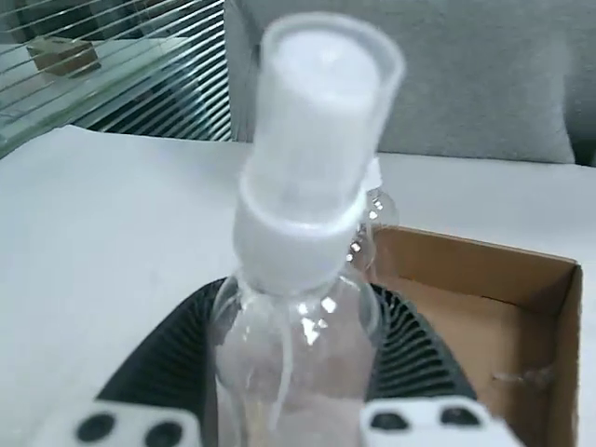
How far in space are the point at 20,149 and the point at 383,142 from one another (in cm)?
57.3

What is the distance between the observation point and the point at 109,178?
0.554 metres

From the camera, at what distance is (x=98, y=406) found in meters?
0.075

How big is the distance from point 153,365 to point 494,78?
1.307ft

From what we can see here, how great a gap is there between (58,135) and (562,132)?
720mm

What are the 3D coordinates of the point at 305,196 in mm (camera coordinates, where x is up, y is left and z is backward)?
(5, 0, -80)

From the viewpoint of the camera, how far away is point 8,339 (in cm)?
35.3

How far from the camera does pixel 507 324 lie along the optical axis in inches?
11.51

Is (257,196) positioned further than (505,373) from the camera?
No

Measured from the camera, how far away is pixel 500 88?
39.1cm

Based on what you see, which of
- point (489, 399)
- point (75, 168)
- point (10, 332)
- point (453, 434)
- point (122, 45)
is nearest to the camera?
point (453, 434)

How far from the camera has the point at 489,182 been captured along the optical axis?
0.425m

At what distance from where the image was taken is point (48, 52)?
72.1cm

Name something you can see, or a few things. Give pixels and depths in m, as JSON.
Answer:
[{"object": "box", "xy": [475, 308], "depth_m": 0.306}]

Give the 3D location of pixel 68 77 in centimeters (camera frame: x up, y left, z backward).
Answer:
(26.2, 42.8, -75.6)

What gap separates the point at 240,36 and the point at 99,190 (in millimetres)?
259

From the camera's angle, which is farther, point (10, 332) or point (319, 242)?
point (10, 332)

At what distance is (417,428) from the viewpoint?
7.4cm
